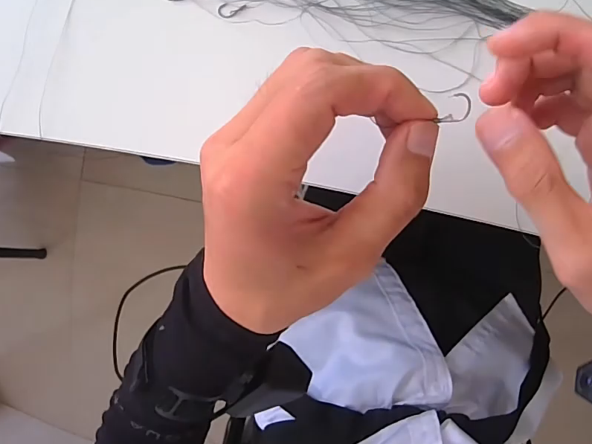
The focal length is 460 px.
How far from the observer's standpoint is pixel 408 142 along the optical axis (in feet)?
0.486

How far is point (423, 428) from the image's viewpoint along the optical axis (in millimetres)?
331

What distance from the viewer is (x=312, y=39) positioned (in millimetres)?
233

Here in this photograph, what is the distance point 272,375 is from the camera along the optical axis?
25.7cm

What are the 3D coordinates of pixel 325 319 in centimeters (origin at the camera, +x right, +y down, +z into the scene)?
(2.9, 9.6, 44.0)

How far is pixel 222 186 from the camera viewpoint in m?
0.143

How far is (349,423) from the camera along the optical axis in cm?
38.3

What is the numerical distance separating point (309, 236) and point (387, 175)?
0.035 m

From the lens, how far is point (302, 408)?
1.351ft

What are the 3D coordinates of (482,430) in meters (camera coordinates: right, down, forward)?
(0.182, 0.200, 0.382)

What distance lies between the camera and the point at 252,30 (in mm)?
236

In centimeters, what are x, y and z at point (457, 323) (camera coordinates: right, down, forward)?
(16.0, 10.0, 42.4)

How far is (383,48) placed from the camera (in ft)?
0.779

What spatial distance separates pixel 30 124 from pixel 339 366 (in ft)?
1.101
